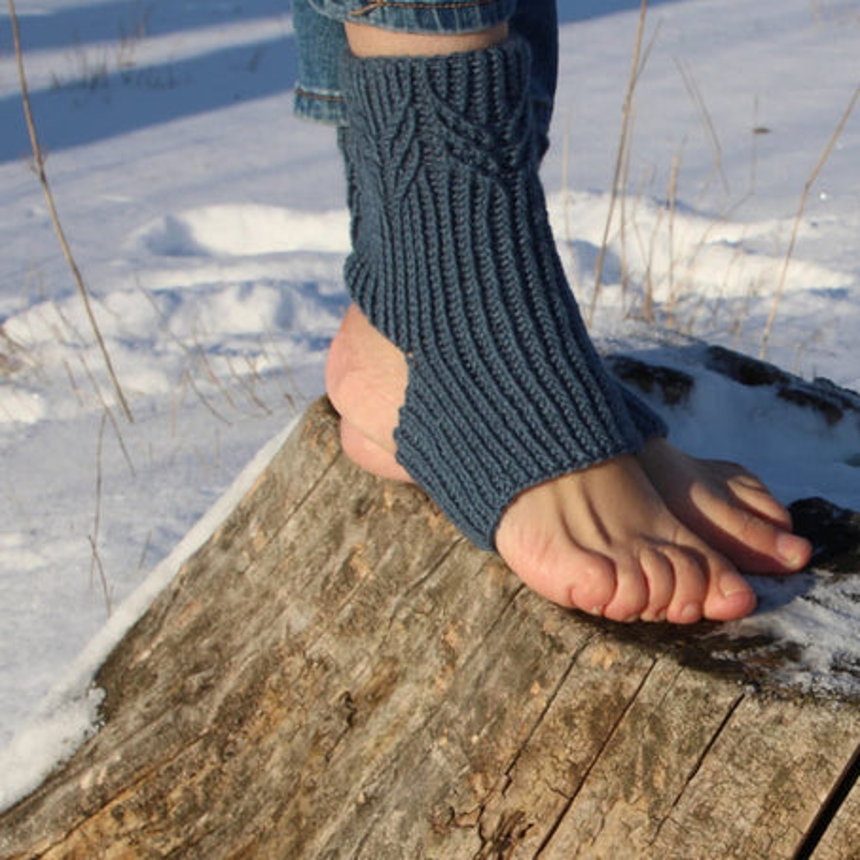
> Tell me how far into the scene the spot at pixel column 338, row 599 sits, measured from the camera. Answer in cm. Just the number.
86.2
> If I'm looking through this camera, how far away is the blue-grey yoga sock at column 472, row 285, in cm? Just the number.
84.4
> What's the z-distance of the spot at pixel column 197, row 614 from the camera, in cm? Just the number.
92.4
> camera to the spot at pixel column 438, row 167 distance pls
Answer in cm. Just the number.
83.4
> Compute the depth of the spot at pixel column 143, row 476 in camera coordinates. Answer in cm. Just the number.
125.2
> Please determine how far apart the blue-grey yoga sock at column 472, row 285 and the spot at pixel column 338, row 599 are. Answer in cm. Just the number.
15.4
